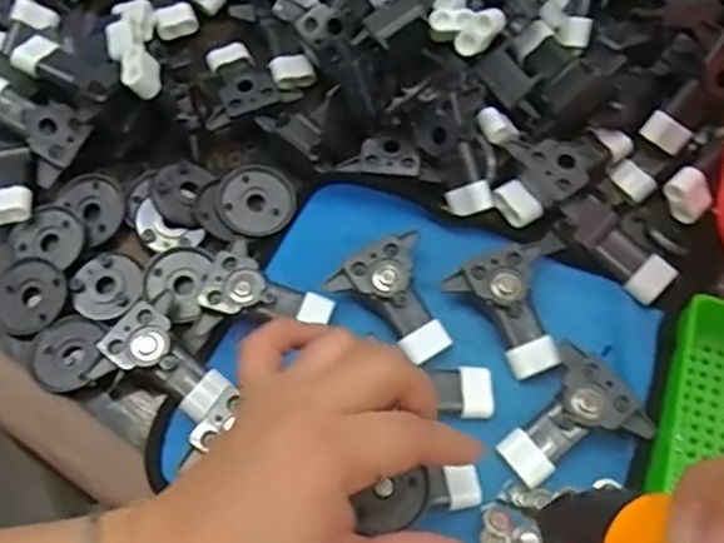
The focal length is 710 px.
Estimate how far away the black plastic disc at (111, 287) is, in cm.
38.6
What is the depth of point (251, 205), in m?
0.398
